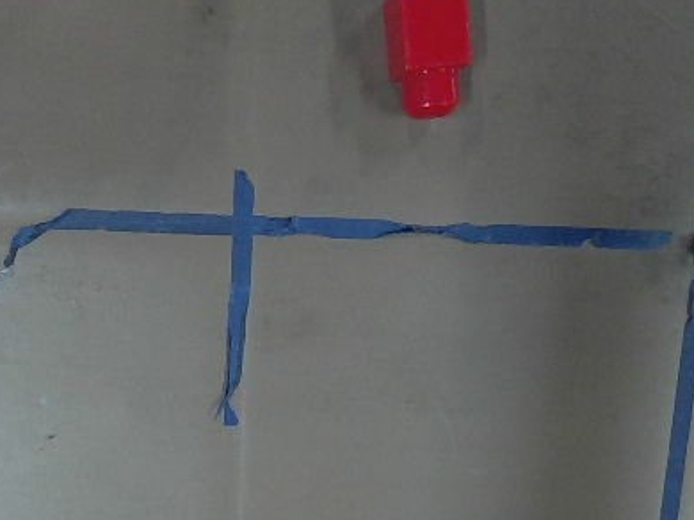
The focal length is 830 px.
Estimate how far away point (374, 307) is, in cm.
42.4
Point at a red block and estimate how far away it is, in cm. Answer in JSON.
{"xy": [429, 47], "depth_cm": 37.3}
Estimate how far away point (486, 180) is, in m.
0.416
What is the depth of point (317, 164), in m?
0.410
